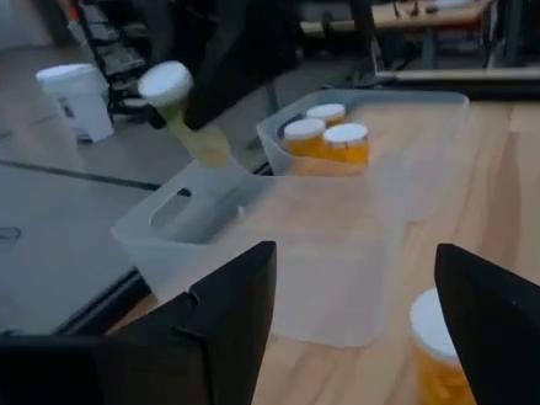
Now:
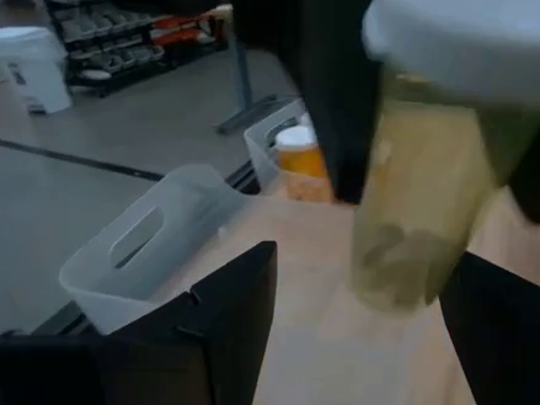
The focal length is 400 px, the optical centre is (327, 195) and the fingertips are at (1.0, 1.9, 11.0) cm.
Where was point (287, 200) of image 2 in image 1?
[296, 181]
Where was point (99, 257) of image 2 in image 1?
[142, 220]
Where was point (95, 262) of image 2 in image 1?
[140, 224]
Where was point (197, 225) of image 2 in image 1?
[222, 205]
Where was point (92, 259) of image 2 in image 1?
[137, 222]
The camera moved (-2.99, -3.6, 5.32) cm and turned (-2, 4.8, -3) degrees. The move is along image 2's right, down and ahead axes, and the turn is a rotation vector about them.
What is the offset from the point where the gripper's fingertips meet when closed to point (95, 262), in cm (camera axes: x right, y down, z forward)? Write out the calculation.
Match in image 1: (140, 224)
Lens distortion: small
With the camera's turn undone = (140, 224) rotated by (2, -4.8, 3) degrees = (97, 200)
Shift in y = 200 − 262 = -62 px
Pixels from centre = 200 − 195 = 5 px
Depth = (focal length × move down − pixels from centre × move ahead) / shift = (400 × (-3.6) − 5 × 5.32) / (-62) = (-1440 − 26.6) / (-62) = -1466.6 / (-62) = 23.7 cm
Right of the camera ≈ -13.9 cm
Down from the camera ≈ 4.0 cm
From the fingertips = (right, down, depth) − fingertips = (-13.9, 4.0, 23.7) − (1.0, 1.9, 11.0) = (-14.9, 2.1, 12.7) cm
Between the fingers? no
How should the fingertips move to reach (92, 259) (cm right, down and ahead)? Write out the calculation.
Match in image 1: (137, 222)
Lens distortion: small
With the camera's turn undone = (137, 222) rotated by (2, -4.8, 3) degrees = (94, 198)
Shift in y = 198 − 259 = -61 px
Pixels from centre = 198 − 195 = 3 px
Depth = (focal length × move down − pixels from centre × move ahead) / shift = (400 × (-3.6) − 3 × 5.32) / (-61) = (-1440 − 15.96) / (-61) = -1455.96 / (-61) = 23.9 cm
Right of the camera ≈ -14.2 cm
Down from the camera ≈ 3.8 cm
From the fingertips = (right, down, depth) − fingertips = (-14.2, 3.8, 23.9) − (1.0, 1.9, 11.0) = (-15.2, 1.9, 12.9) cm
Between the fingers? no
